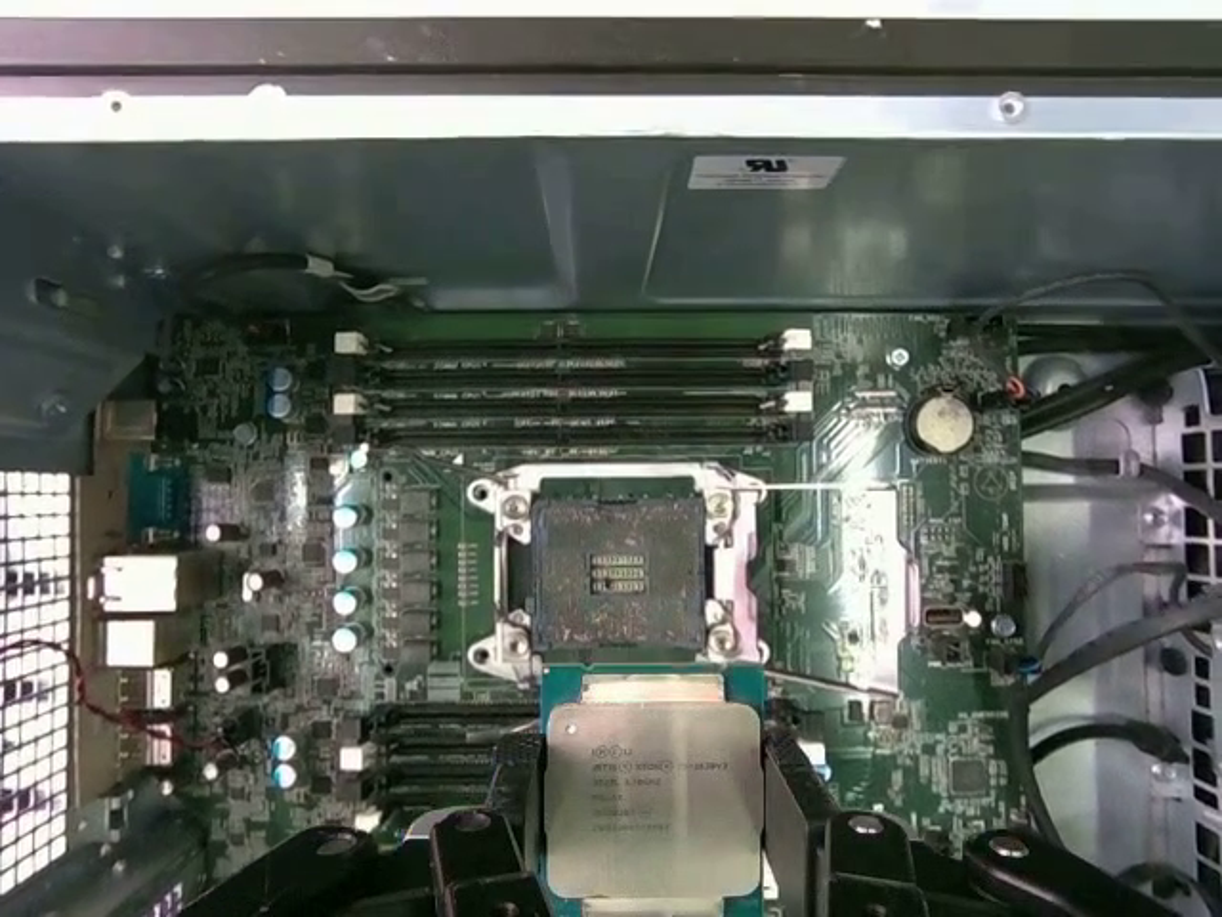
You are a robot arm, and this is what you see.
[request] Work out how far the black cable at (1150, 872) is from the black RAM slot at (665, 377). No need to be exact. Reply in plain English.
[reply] In the real scene, the black cable at (1150, 872) and the black RAM slot at (665, 377) are separated by 231 millimetres, point to point.
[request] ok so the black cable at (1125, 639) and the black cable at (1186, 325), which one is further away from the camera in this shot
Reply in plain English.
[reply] When the black cable at (1125, 639) and the black cable at (1186, 325) are compared by camera distance, the farther is the black cable at (1186, 325).
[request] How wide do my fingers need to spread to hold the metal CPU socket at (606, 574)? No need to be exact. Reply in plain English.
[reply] The metal CPU socket at (606, 574) measures 58 millimetres across.
